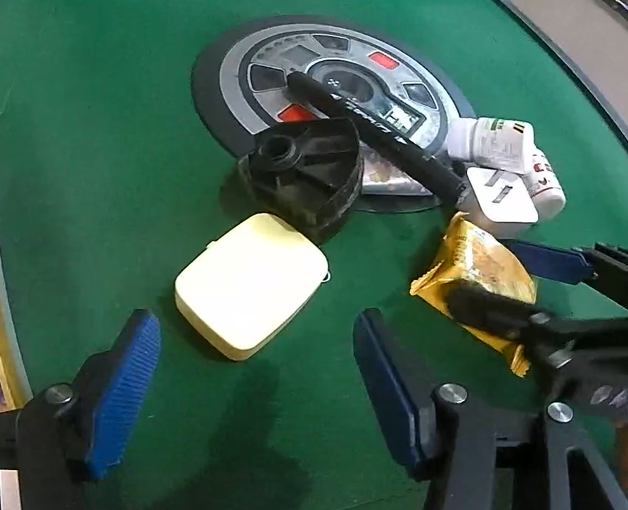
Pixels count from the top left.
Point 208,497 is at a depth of 14.1 cm.
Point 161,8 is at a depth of 30.1 cm.
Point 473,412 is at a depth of 8.0 cm.
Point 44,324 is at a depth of 15.4 cm.
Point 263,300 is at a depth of 16.5 cm.
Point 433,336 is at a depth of 20.3 cm.
